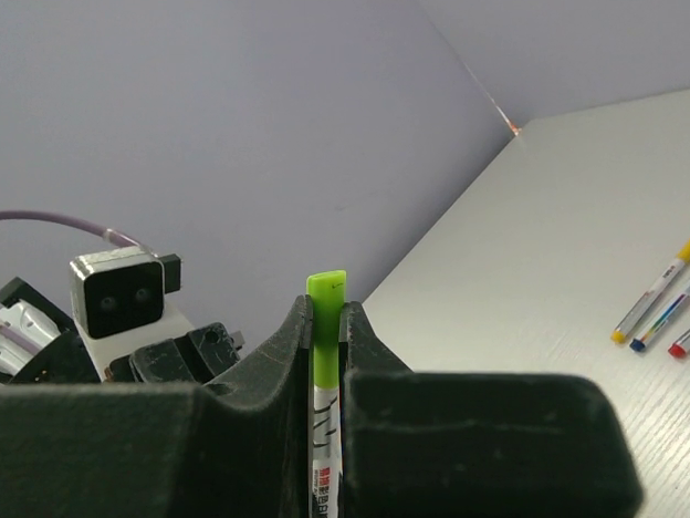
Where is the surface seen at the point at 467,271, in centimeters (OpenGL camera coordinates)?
(18.3, -1.9, -64.9)

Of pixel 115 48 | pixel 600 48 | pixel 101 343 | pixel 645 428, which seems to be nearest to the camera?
pixel 101 343

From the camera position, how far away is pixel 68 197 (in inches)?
27.05

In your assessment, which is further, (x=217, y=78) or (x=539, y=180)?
(x=217, y=78)

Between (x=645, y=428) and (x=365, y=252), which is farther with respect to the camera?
(x=365, y=252)

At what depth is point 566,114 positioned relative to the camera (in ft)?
2.525

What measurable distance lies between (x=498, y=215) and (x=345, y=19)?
44.7 centimetres

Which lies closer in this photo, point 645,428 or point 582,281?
point 645,428

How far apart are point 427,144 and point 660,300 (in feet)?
1.844

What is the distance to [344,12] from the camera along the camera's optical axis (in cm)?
77.7

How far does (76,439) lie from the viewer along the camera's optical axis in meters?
0.034

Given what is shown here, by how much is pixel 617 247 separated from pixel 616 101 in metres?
0.339

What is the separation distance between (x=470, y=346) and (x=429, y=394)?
0.521 metres

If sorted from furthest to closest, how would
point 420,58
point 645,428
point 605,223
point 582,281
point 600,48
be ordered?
point 420,58
point 600,48
point 605,223
point 582,281
point 645,428

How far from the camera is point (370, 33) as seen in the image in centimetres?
79.9

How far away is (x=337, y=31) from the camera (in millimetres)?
779

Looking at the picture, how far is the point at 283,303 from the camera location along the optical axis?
82.5cm

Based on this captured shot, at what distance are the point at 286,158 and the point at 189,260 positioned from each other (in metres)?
0.249

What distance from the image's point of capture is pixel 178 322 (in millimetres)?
259

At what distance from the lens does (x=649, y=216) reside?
469 mm

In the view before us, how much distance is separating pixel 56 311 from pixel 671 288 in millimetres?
626

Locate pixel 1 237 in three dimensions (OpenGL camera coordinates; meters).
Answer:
(-0.522, 0.033, -0.662)

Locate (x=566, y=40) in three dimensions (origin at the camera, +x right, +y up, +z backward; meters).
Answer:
(0.341, 0.336, -0.654)
